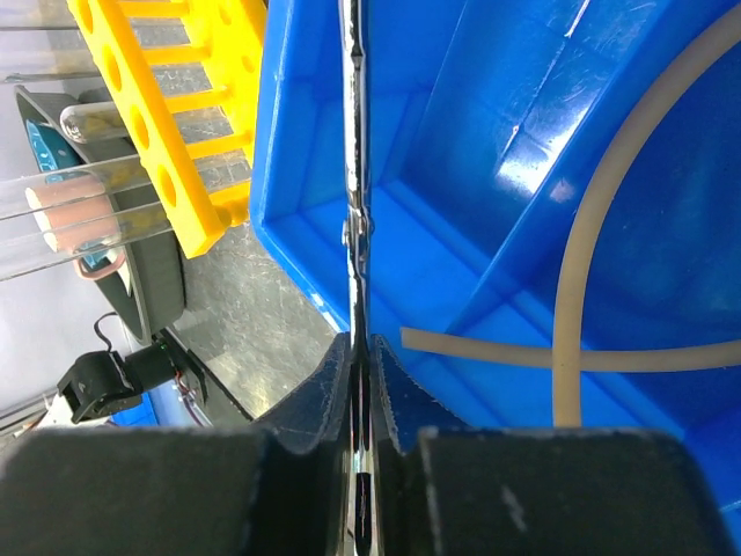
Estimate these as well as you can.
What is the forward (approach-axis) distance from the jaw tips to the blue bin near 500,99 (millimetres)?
86 mm
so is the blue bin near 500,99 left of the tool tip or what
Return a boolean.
false
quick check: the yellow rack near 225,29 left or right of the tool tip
left
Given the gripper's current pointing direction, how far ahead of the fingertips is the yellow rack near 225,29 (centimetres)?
21.1 cm
